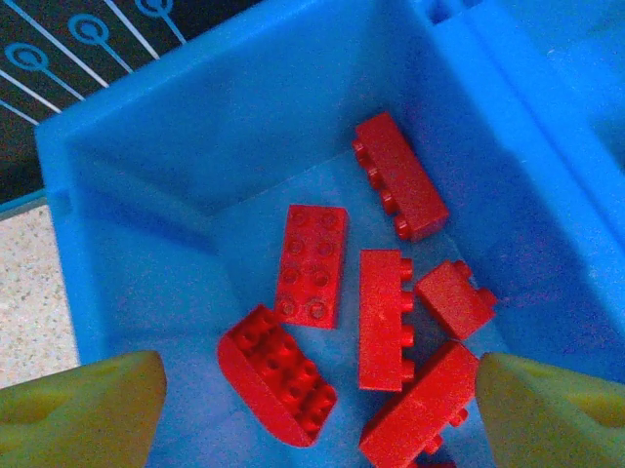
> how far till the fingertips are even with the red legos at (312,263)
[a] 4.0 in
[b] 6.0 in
a
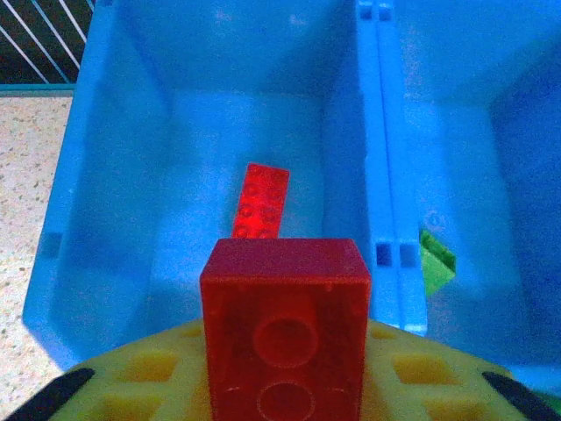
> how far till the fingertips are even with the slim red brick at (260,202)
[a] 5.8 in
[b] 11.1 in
a
